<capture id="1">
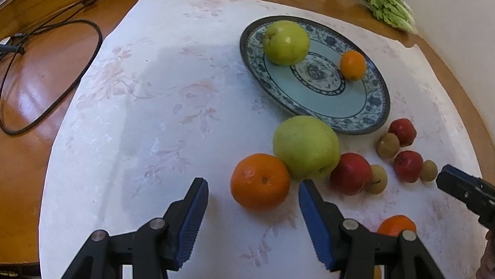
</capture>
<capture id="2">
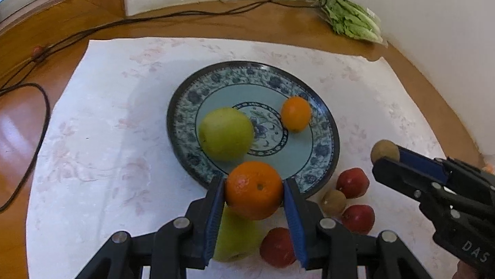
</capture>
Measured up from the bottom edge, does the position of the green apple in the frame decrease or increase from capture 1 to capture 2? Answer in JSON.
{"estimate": "decrease"}

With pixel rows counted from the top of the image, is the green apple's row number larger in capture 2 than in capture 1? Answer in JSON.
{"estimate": "yes"}

